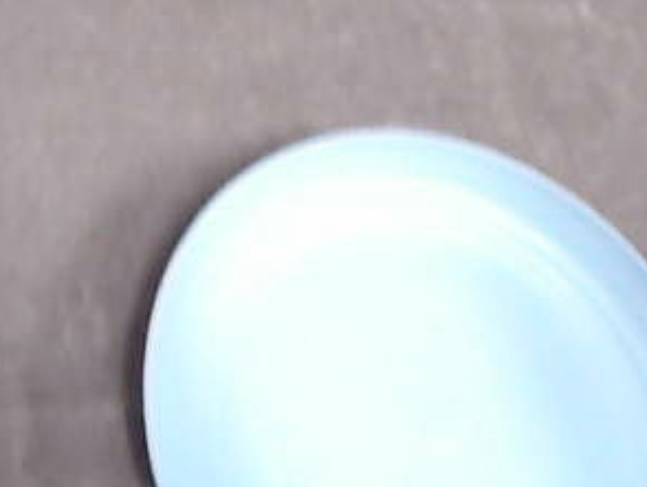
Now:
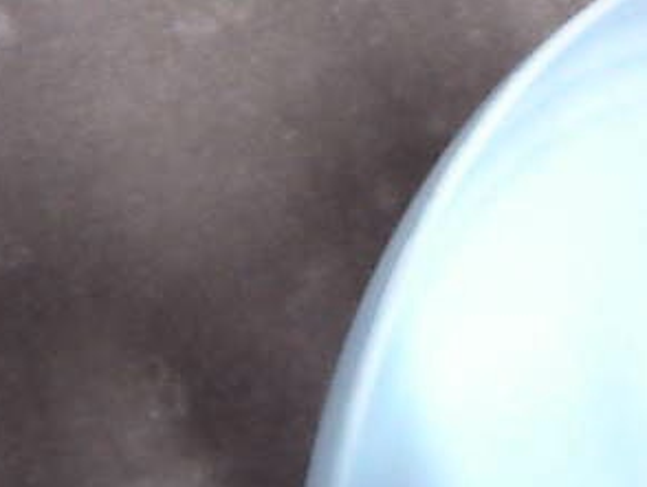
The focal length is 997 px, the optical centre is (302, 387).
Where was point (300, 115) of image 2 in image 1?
[264, 86]
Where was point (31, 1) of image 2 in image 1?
out of view
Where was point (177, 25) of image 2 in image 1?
out of view
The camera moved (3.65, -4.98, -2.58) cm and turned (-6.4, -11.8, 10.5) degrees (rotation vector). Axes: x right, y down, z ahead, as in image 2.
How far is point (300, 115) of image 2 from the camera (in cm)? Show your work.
In image 1: (264, 86)
Lens distortion: small
Without the rotation = (264, 86) rotated by (6.4, 11.8, -10.5) degrees = (405, -49)
Disparity in y = -49 - 115 = -164 px
Pixels from centre = -49 - 387 = -436 px
Depth = (focal length * move down - pixels from centre * move ahead) / disparity = (997 * (-4.98) - (-436) * (-2.58)) / (-164) = (-4965.06 - 1124.88) / (-164) = -6089.94 / (-164) = 37.1 cm
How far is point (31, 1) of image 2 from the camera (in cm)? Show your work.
In image 1: out of view, so can't triangulate
Depth by eye ≈ 37.2 cm
